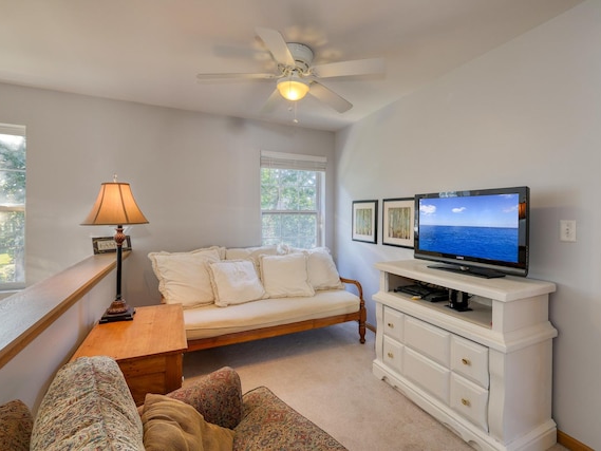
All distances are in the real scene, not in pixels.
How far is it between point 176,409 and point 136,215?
1.20 m

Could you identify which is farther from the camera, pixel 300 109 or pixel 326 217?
pixel 326 217

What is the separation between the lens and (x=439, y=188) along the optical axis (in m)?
2.52

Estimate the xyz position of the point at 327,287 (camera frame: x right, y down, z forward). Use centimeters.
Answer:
(31, 70, 332)

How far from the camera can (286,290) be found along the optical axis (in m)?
3.06

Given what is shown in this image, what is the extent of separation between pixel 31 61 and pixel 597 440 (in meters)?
4.44

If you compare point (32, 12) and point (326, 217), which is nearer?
point (32, 12)

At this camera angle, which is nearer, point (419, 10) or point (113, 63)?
point (419, 10)

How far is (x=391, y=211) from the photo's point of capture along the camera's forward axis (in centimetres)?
306

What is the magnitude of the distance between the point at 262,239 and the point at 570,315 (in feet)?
9.70

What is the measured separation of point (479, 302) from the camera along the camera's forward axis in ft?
6.90

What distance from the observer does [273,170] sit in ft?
12.5

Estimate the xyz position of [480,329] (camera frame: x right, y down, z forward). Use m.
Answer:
(1.04, 0.60, 1.66)

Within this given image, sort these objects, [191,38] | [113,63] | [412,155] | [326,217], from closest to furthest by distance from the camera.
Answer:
[191,38]
[113,63]
[412,155]
[326,217]

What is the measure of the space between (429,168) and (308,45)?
4.77ft

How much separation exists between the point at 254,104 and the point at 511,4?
222cm

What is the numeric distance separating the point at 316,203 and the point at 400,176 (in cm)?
139

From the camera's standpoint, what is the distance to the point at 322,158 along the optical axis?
4.01m

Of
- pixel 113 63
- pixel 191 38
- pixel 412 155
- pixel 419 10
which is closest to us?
pixel 419 10

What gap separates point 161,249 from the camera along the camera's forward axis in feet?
10.7

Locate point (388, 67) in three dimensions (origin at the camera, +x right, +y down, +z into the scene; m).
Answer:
(0.69, -1.24, 2.29)

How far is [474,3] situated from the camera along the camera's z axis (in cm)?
158

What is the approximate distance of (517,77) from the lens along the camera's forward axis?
1.92 meters
